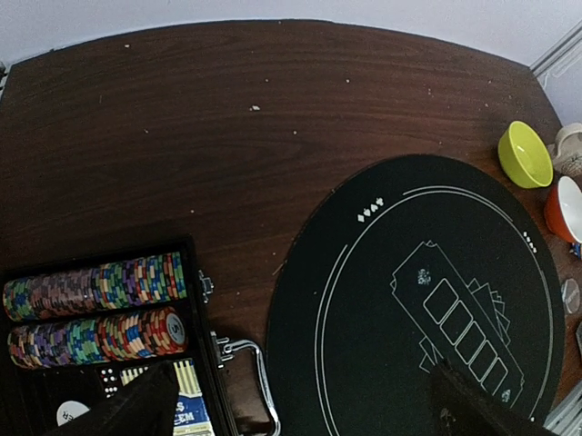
Point (158, 61) or point (95, 375), farther from camera?
Probably point (158, 61).
Estimate how far from the lens point (261, 176) is. (in centimeters)
About 31.1 cm from the camera.
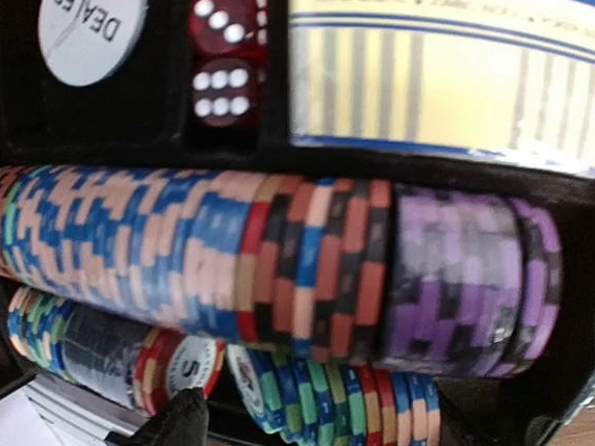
Estimate how far from the lens point (286, 47) is. (in centimeters)
About 6.1 cm from the camera.
